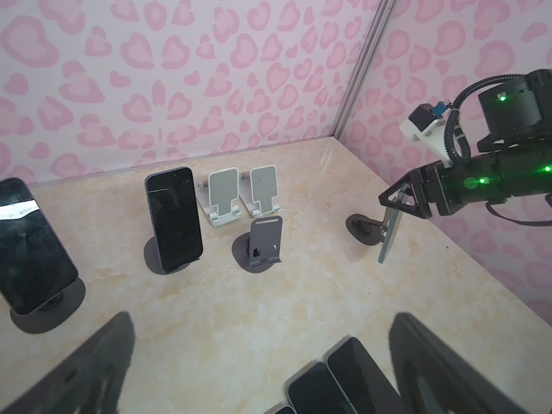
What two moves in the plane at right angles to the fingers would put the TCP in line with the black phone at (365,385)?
0.152 m right, 0.335 m down

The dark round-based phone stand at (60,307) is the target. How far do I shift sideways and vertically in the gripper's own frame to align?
0.280 m left, 0.238 m down

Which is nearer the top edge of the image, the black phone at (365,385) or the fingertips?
the fingertips

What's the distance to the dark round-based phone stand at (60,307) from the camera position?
0.379 m

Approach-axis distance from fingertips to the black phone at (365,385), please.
0.153 m

